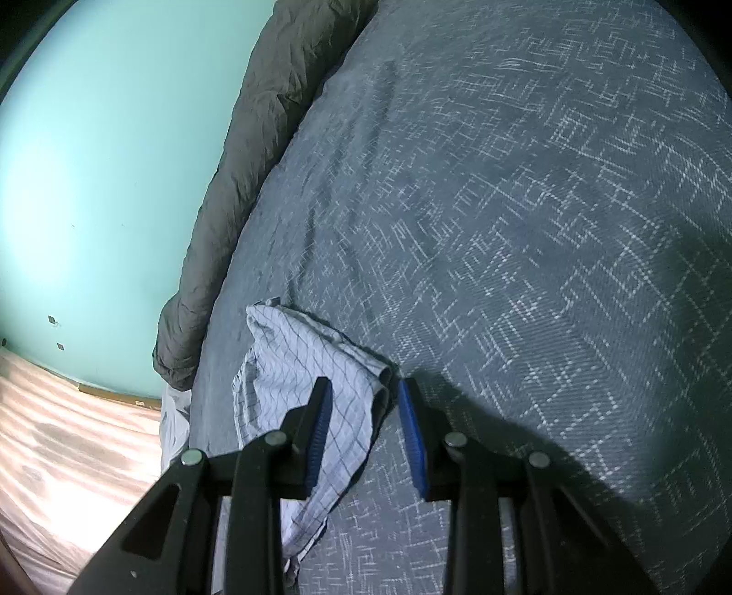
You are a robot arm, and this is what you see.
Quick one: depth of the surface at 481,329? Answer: 0.114 m.
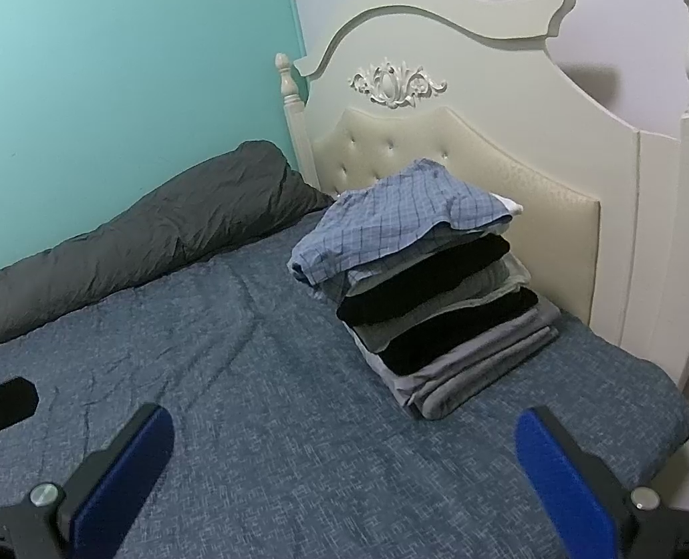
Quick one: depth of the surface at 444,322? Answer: 0.523 m.
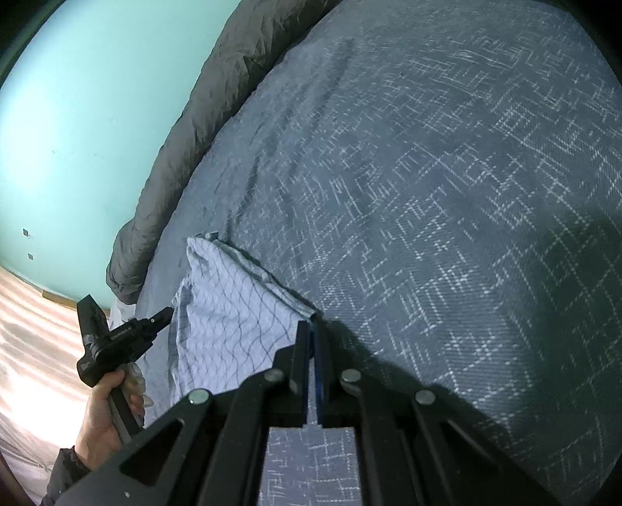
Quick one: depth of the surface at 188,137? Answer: 0.664 m.
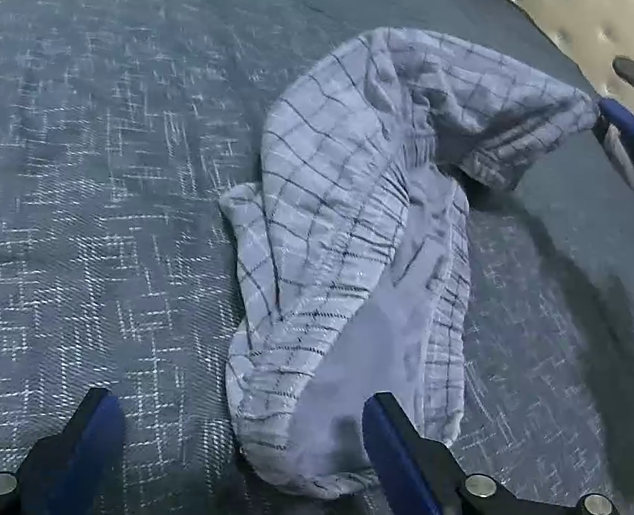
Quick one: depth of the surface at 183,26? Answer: 0.253 m.
